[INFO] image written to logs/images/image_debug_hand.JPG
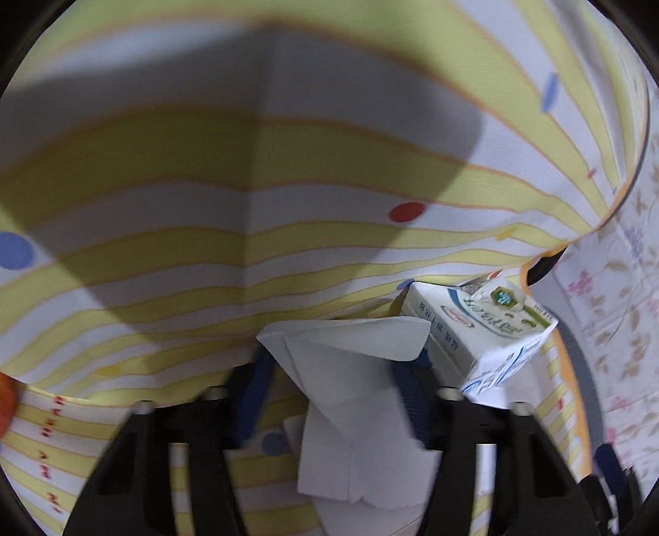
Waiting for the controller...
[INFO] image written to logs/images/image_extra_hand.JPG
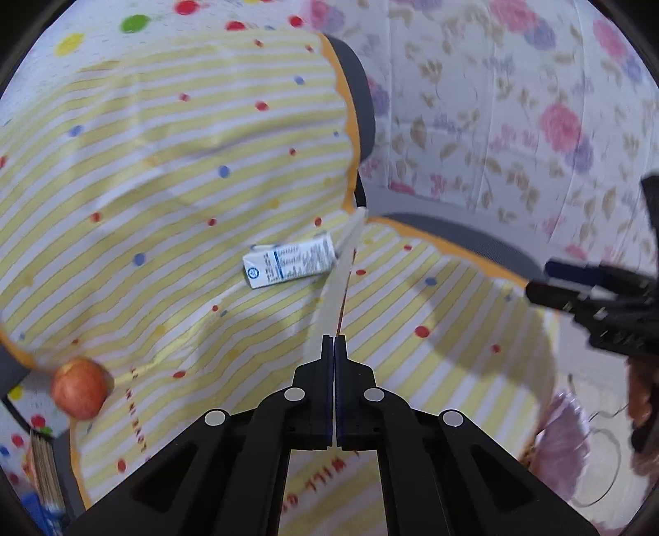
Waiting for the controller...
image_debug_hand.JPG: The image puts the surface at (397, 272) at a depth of 109 millimetres.
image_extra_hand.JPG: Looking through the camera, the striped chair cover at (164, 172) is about 196 millimetres away.
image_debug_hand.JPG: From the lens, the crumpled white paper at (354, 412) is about 105 millimetres away.
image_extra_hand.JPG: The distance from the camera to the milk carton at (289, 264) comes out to 303 millimetres.
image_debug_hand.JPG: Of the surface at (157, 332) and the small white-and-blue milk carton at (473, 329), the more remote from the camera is the small white-and-blue milk carton at (473, 329).
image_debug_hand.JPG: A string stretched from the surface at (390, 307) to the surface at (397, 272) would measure 42 millimetres.
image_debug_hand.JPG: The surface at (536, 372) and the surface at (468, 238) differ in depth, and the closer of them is the surface at (468, 238).
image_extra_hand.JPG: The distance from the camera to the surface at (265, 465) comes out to 48 millimetres.
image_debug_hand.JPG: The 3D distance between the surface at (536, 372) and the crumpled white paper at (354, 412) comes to 178 millimetres.
